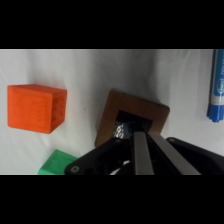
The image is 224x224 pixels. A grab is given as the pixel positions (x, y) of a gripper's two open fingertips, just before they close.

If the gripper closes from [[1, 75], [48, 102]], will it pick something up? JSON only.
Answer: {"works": false, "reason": "finger_hits_object"}

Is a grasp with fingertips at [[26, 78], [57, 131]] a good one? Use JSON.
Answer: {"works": true}

